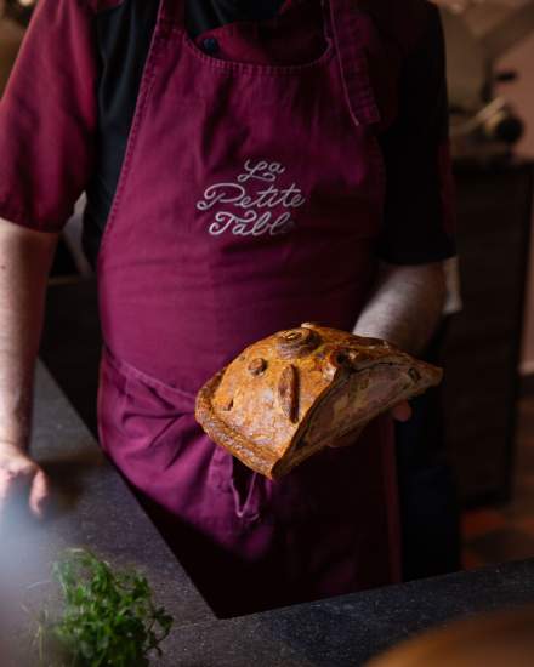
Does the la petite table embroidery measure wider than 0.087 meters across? yes
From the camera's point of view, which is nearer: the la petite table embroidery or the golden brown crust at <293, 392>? golden brown crust
